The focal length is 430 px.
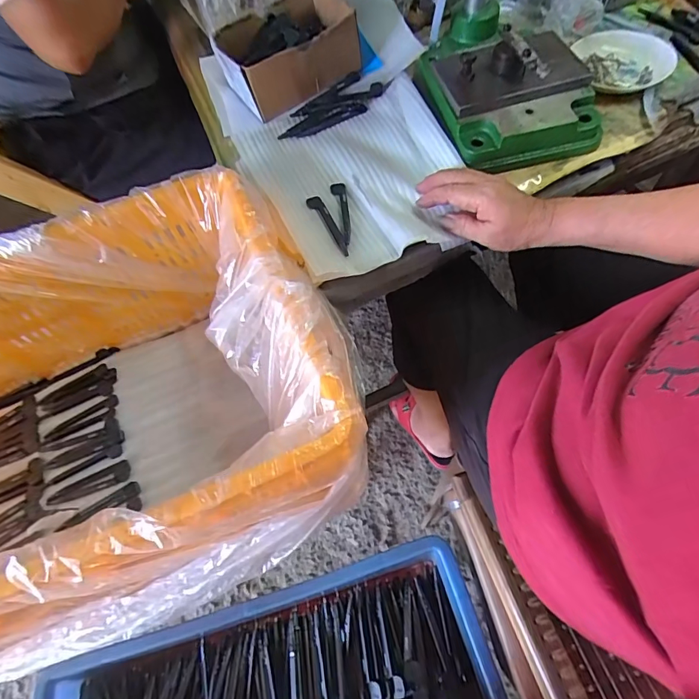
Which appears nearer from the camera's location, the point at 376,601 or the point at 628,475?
the point at 628,475

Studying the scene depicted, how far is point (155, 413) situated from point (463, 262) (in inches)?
17.02

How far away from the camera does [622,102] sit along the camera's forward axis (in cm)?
48.2

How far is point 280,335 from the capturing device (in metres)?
0.39

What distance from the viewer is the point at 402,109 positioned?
0.51 m

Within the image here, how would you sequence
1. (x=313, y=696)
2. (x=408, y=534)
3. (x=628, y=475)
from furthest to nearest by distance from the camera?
(x=408, y=534), (x=313, y=696), (x=628, y=475)

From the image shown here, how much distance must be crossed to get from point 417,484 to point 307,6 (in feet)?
2.56

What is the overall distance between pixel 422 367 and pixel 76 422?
458 mm

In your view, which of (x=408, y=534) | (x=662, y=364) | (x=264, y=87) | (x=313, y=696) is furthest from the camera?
(x=408, y=534)

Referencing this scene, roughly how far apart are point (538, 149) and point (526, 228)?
0.364 feet

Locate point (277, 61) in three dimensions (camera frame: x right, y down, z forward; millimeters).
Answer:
(-79, -317, 478)

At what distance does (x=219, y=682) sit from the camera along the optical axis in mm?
442

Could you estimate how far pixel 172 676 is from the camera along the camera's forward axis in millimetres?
454

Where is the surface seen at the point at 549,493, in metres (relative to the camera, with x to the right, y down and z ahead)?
(0.135, 0.097, 0.294)

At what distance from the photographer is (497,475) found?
0.37m

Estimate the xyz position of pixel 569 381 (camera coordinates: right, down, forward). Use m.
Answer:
(0.166, 0.024, 0.328)

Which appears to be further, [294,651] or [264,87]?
[264,87]

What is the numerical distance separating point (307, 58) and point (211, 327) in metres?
0.33

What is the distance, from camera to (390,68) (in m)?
0.53

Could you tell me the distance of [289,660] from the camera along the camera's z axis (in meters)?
0.45

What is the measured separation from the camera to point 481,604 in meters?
0.74

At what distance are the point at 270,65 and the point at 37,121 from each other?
412 mm

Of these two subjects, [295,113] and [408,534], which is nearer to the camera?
[295,113]
